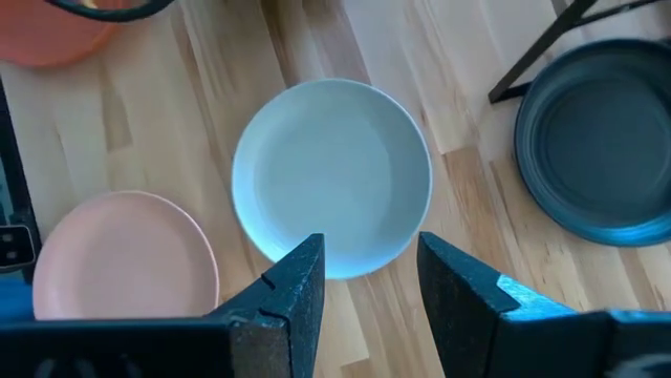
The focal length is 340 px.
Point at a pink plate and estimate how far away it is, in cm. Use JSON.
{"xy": [127, 264], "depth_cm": 36.9}
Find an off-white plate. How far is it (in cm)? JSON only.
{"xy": [331, 163], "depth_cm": 35.9}
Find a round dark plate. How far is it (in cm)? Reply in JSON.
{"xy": [592, 127], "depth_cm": 33.7}
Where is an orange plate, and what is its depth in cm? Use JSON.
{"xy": [49, 37], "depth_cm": 38.7}
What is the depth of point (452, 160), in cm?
35.2
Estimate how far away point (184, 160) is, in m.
0.372
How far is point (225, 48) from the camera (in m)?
0.376
